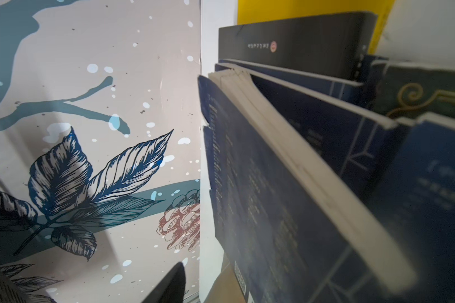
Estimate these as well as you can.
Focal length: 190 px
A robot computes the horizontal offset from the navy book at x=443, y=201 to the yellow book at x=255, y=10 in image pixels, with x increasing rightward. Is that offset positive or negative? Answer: negative
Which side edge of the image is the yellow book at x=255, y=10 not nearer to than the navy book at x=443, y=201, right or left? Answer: right
